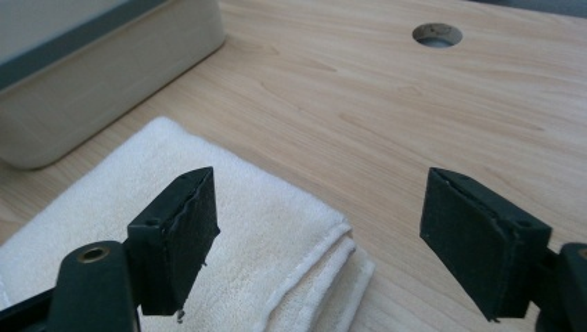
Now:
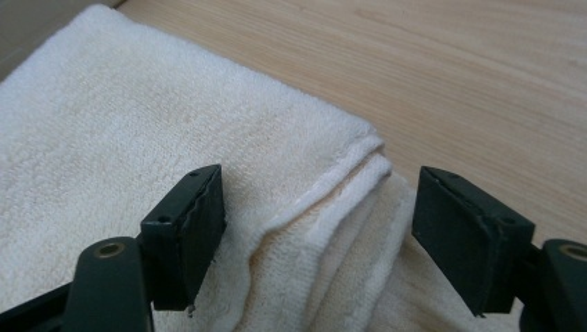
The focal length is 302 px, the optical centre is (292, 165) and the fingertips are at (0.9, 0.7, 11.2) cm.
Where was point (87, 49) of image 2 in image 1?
[158, 152]
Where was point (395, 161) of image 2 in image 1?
[362, 235]
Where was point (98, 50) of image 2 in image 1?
[166, 154]
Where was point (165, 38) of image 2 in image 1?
[210, 147]
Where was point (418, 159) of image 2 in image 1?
[379, 235]
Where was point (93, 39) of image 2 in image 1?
[162, 145]
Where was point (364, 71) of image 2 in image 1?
[344, 164]
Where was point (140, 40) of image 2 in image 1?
[194, 149]
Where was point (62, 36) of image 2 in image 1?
[141, 140]
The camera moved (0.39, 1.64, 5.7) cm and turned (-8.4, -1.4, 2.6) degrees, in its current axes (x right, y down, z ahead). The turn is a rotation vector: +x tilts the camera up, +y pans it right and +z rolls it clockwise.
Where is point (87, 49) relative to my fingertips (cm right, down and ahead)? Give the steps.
In image 1: (158, 152)
Lens distortion: small
Corrected for the turn = (158, 152) rotated by (8.4, 1.4, -2.6) degrees = (163, 113)
Shift in x = 163 - 87 = 76 px
Pixels from centre = 163 - 292 = -129 px
Depth = (focal length * move right - pixels from centre * move ahead) / shift = (302 * 0.39 - (-129) * 5.7) / 76 = (117.78 - (-735.3)) / 76 = 853.08 / 76 = 11.2 cm
Right of the camera = (x - centre x) * depth / focal length = (87 - 292) * 11.2 / 302 = -7.6 cm
Down from the camera = (y - centre y) * depth / focal length = (49 - 165) * 11.2 / 302 = -4.3 cm
From the fingertips = (right, down, depth) - fingertips = (-7.6, -4.3, 11.2) - (0.9, 0.7, 11.2) = (-8.5, -5.0, 0.0) cm
Between the fingers? no
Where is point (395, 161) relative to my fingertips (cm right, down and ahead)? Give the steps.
In image 1: (362, 235)
Lens distortion: small
Corrected for the turn = (362, 235) rotated by (8.4, 1.4, -2.6) degrees = (370, 187)
Shift in y = 187 - 161 = 26 px
Pixels from centre = 187 - 165 = 22 px
Depth = (focal length * move down - pixels from centre * move ahead) / shift = (302 * 1.64 - 22 * 5.7) / 26 = (495.28 - 125.4) / 26 = 369.88 / 26 = 14.2 cm
Right of the camera = (x - centre x) * depth / focal length = (395 - 292) * 14.2 / 302 = 4.8 cm
Down from the camera = (y - centre y) * depth / focal length = (161 - 165) * 14.2 / 302 = -0.2 cm
From the fingertips = (right, down, depth) - fingertips = (4.8, -0.2, 14.2) - (0.9, 0.7, 11.2) = (3.9, -0.9, 3.0) cm
Between the fingers? no
